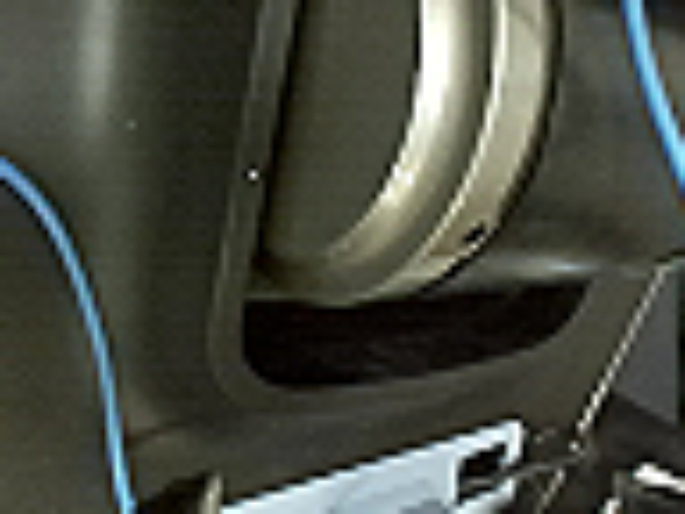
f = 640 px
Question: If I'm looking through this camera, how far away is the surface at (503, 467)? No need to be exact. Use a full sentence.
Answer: The surface at (503, 467) lies at roughly 35 cm from the camera.

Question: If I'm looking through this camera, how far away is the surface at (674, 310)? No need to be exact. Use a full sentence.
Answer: The surface at (674, 310) lies at roughly 133 cm from the camera.

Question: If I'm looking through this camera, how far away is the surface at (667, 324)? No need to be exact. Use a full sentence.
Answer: The surface at (667, 324) lies at roughly 133 cm from the camera.

